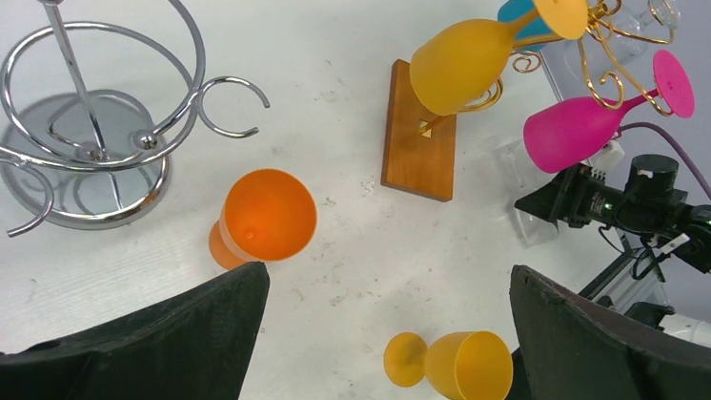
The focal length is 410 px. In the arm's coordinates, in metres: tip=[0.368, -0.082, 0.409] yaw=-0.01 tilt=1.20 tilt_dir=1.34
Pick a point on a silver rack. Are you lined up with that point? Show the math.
Silver rack: at (85, 148)
Going straight down, the gripper lands at: (229, 311)
Error right in the picture ≈ -0.161 m
Error up in the picture ≈ 0.154 m
Picture right, in the arm's axes = (cos(yaw), sin(yaw)) = (cos(-0.01), sin(-0.01)) = (1.000, -0.010)
Picture up, in the arm's axes = (-sin(yaw), cos(yaw)) = (0.010, 1.000)
Move = error right × picture right + error up × picture up = -0.161 × (1.000, -0.010) + 0.154 × (0.010, 1.000) = (-0.159, 0.156) m
New position = tip + move = (0.368, -0.082) + (-0.159, 0.156) = (0.209, 0.074) m
Distance to move = √((-0.159)² + 0.156²) = 0.223 m
Lined up (within 0.02 m)? 0.223 ≥ 0.02, so no
